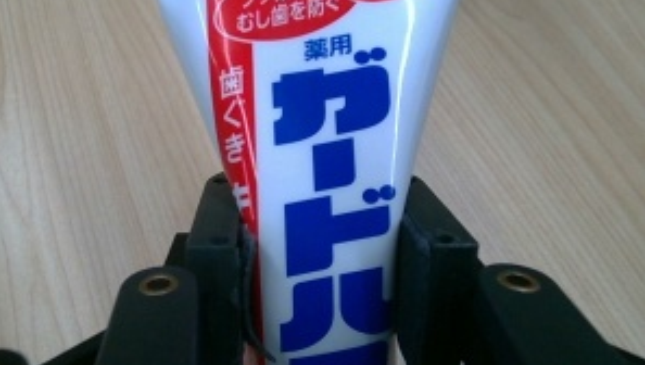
Input: Nearer to camera: the spot at (491,20), or the white toothpaste tube near (324,148)?
1) the white toothpaste tube near (324,148)
2) the spot at (491,20)
Output: 1
Input: Does the spot at (263,322) sit beyond the 3 cm mark from the camera?
1) Yes
2) No
Output: 1
Input: is the spot at (630,320) further away than 34 cm from cam
1) Yes
2) No
Output: 2
Input: distance camera the spot at (42,240)
1) 9.2 cm
2) 16.1 cm
3) 5.3 cm
Output: 2
Input: How distant is the spot at (42,240) from the white toothpaste tube near (324,148)?
1) 9.2 cm
2) 19.7 cm
3) 13.5 cm
4) 28.8 cm
Output: 3
Input: How far does the spot at (322,101) lie from the point of view of this shot?
1) 3.9 cm
2) 14.1 cm
3) 7.4 cm
4) 26.6 cm
Output: 3
Input: Please tell me the depth of the spot at (517,316) as seen from the camera.
1) 1.8 cm
2) 6.4 cm
3) 12.2 cm
4) 3.3 cm
Output: 2
Input: Based on this photo, what's the distance between the spot at (205,298) and the spot at (491,20)?
1) 42.2 cm
2) 10.3 cm
3) 20.9 cm
4) 5.1 cm
Output: 3
